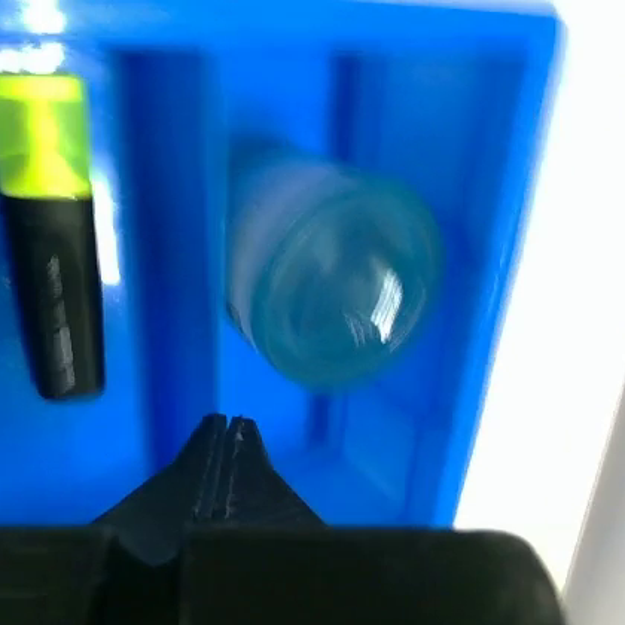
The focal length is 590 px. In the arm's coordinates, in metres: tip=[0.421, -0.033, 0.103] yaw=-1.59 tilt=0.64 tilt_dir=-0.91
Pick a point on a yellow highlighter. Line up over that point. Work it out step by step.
Yellow highlighter: pixel (46, 281)
Going straight down, the gripper lands at: (121, 311)
Error right in the picture ~ -0.026 m
Error up in the picture ~ 0.020 m
Picture right, in the arm's axes = (cos(yaw), sin(yaw)) = (cos(-1.59), sin(-1.59)) = (-0.019, -1.000)
Picture up, in the arm's axes = (-sin(yaw), cos(yaw)) = (1.000, -0.019)
Move = error right * picture right + error up * picture up = -0.026 * (-0.019, -1.000) + 0.020 * (1.000, -0.019) = (0.020, 0.026) m
Goal = tip + move = (0.421, -0.033) + (0.020, 0.026) = (0.441, -0.007) m
Distance to move = sqrt(0.020**2 + 0.026**2) = 0.033 m
Lined up before moving (within 0.02 m)? 0.033 >= 0.02, so no
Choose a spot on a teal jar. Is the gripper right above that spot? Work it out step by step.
Teal jar: pixel (332, 281)
Going straight down, the gripper lands at: (121, 311)
Error right in the picture ~ 0.039 m
Error up in the picture ~ 0.028 m
Picture right, in the arm's axes = (cos(yaw), sin(yaw)) = (cos(-1.59), sin(-1.59)) = (-0.019, -1.000)
Picture up, in the arm's axes = (-sin(yaw), cos(yaw)) = (1.000, -0.019)
Move = error right * picture right + error up * picture up = 0.039 * (-0.019, -1.000) + 0.028 * (1.000, -0.019) = (0.027, -0.040) m
Goal = tip + move = (0.421, -0.033) + (0.027, -0.040) = (0.448, -0.073) m
Distance to move = sqrt(0.027**2 + (-0.040)**2) = 0.048 m
Lined up (within 0.02 m)? 0.048 >= 0.02, so no
